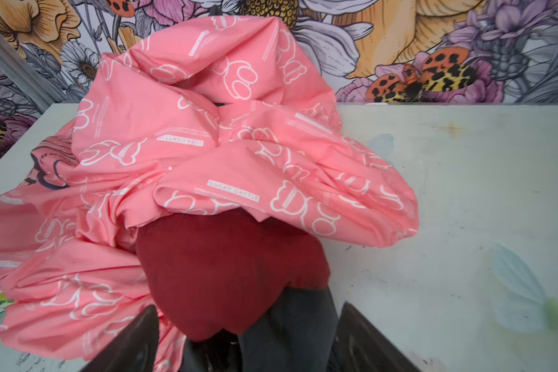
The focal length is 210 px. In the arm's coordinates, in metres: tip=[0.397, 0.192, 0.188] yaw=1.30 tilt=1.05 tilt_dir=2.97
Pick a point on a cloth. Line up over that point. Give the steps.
Cloth: pixel (230, 269)
Spot straight below the gripper: (268, 327)
Gap right in the picture ≈ -0.020 m
Gap up in the picture ≈ 0.033 m
Picture right, in the arm's axes = (cos(yaw), sin(yaw)) = (cos(1.30), sin(1.30)) = (0.267, 0.964)
Picture up, in the arm's axes = (-sin(yaw), cos(yaw)) = (-0.964, 0.267)
Move = gap right * picture right + gap up * picture up = -0.020 * (0.267, 0.964) + 0.033 * (-0.964, 0.267) = (-0.037, -0.010) m
Target = tip + move = (0.397, 0.192) + (-0.037, -0.010) = (0.360, 0.182) m
Distance to move = sqrt((-0.037)^2 + (-0.010)^2) = 0.038 m
Lined up to begin with (within 0.02 m)? 0.038 >= 0.02, so no
